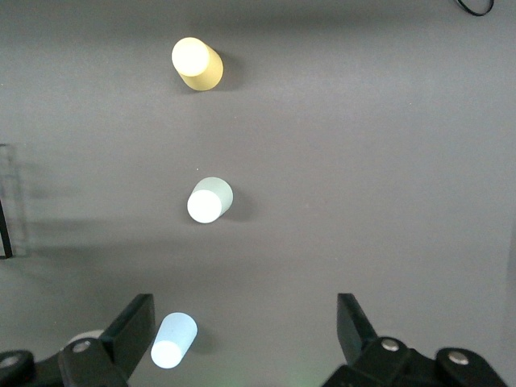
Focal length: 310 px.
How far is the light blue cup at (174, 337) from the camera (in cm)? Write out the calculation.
Actual size ≈ 10.5 cm
Edges: (160, 367), (186, 314)
Apparent size = √((186 − 160)² + (367 − 314)²) = 59 px
Distance = focal length × actual size / apparent size = 310 × 10.5 / 59 = 55.2 cm
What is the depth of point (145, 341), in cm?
14.0
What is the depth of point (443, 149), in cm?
56.2
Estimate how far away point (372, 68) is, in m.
0.540
